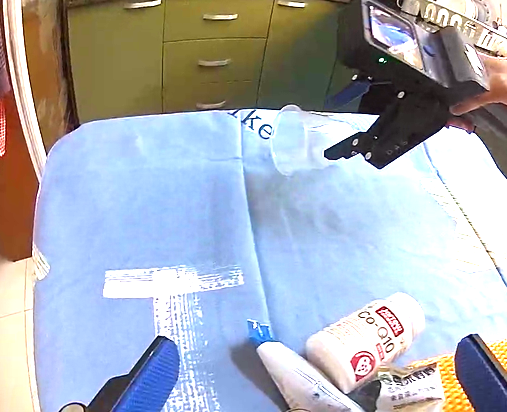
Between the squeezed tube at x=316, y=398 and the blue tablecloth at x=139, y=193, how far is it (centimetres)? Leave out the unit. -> 25.2
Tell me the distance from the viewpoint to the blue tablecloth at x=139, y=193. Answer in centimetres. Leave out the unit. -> 33.3
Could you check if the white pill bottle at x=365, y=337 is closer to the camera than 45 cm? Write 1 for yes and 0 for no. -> 1
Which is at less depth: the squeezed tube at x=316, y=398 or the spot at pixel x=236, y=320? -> squeezed tube at x=316, y=398
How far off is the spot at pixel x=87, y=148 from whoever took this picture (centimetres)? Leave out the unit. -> 36.6
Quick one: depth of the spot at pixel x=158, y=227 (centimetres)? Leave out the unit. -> 30.6
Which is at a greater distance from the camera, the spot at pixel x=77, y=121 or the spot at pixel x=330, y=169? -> spot at pixel x=77, y=121
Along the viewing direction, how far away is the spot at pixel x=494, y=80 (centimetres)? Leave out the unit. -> 22.0
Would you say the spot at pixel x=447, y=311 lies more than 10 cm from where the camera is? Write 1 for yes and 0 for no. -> 1
